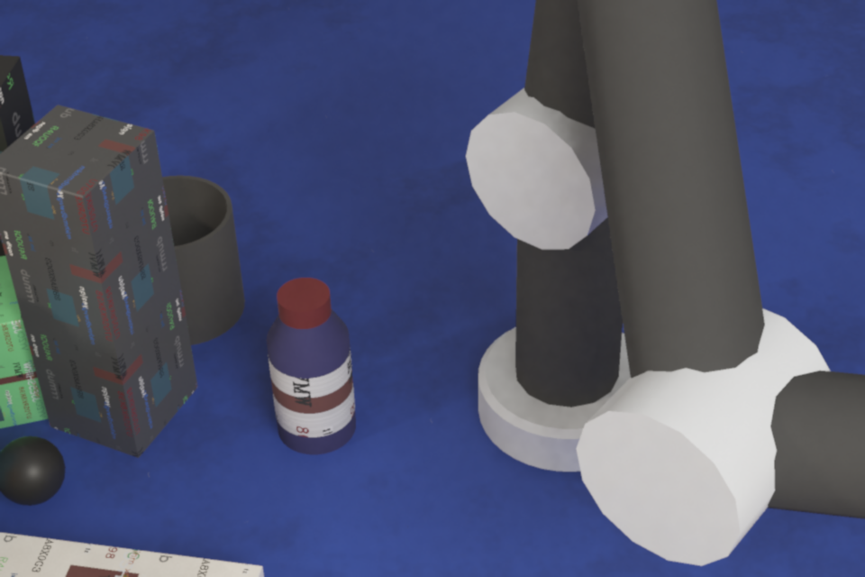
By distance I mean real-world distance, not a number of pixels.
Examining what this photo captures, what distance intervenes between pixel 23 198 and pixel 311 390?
0.194 meters

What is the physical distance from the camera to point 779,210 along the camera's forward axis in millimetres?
1091

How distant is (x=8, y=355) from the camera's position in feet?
2.981

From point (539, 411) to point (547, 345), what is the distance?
46 millimetres

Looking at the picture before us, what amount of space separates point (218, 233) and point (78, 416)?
141 mm

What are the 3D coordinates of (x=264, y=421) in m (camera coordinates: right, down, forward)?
(-0.103, 0.081, 0.942)

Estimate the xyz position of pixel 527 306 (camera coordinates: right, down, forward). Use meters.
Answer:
(0.053, 0.010, 0.864)

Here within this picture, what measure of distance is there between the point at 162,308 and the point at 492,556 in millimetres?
239

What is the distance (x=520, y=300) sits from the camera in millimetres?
870

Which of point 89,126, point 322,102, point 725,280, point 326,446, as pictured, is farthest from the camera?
point 322,102

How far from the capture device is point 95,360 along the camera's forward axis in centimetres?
87.8

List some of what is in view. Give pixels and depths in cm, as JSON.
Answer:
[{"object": "ball", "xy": [31, 471], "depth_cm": 86.9}, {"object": "bottle", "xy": [311, 370], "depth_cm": 87.5}]

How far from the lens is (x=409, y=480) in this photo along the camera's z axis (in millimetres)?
901

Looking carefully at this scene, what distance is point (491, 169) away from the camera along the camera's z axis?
79.9 centimetres

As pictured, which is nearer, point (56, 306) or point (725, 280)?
point (725, 280)

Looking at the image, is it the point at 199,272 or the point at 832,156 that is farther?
the point at 832,156

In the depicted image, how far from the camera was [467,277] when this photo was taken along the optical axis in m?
1.043

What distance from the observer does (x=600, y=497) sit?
67.8 cm
